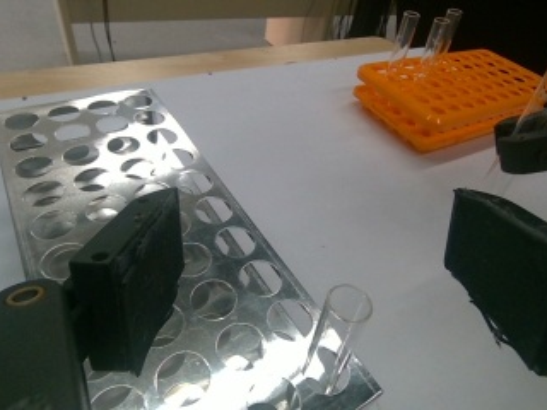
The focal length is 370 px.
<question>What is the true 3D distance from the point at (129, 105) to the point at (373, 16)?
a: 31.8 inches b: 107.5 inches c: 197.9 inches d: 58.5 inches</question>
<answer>d</answer>
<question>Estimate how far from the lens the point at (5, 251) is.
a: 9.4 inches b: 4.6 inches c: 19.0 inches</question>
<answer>a</answer>
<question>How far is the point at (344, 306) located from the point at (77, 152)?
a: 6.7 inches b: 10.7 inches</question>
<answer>a</answer>
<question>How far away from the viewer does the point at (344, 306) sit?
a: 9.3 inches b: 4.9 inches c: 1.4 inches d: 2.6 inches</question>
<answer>b</answer>
